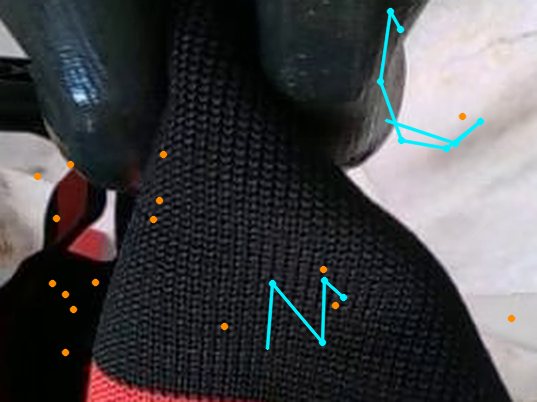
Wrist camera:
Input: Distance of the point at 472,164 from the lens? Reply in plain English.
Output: 43.9 in or so.
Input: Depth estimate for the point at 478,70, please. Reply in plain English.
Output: 39.6 in or so.
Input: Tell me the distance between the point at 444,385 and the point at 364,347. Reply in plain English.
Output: Straight line: 0.3 in.
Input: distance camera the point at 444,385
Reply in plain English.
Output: It's roughly 2.9 in from the lens.
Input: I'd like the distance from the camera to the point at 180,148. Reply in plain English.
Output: It's roughly 2.8 in from the lens.
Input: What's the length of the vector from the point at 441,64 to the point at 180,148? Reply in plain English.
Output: 38.4 in
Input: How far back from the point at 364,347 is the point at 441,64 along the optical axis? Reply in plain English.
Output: By about 36.6 in.
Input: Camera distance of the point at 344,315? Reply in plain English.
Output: Roughly 3.0 in.
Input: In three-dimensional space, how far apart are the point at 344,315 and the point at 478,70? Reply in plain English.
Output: Looks like 38.6 in.
